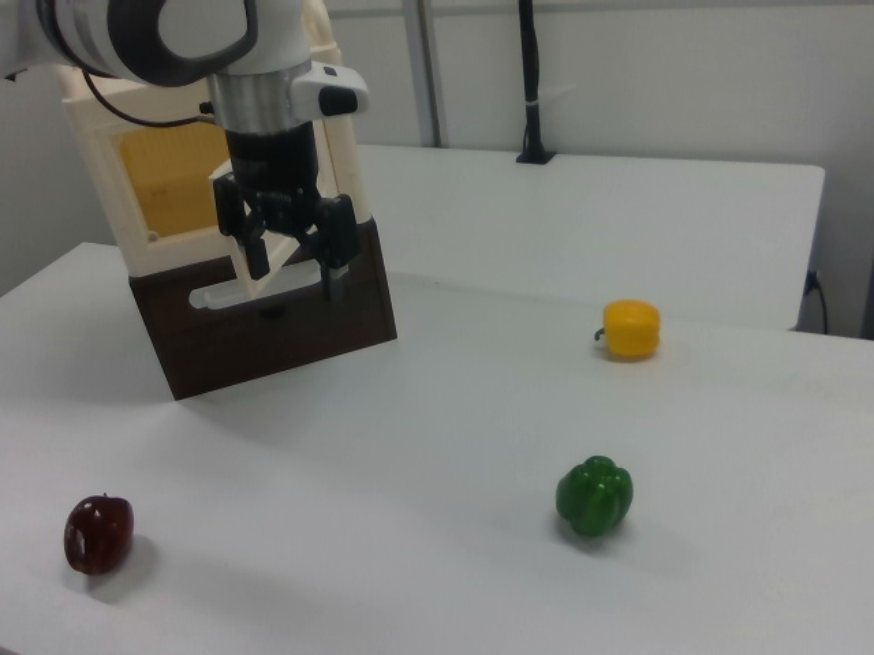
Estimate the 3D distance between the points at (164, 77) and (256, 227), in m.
0.205
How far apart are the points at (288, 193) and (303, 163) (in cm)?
3.3
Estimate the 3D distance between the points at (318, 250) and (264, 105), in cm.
14.0
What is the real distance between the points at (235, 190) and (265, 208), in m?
0.046
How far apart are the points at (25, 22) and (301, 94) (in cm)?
20.8
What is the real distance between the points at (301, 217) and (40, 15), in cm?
25.3
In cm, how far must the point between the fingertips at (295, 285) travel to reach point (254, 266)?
4.6
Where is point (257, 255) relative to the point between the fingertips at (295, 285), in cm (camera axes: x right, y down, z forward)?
-3.9, -3.0, 0.6
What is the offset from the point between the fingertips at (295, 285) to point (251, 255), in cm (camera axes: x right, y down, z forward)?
-4.3, -2.9, -0.1
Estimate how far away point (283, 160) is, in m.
0.706
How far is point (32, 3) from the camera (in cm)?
61.6
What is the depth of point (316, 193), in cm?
74.4
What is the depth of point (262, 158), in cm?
70.3
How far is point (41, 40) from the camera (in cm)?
62.9
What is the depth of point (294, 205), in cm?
74.2
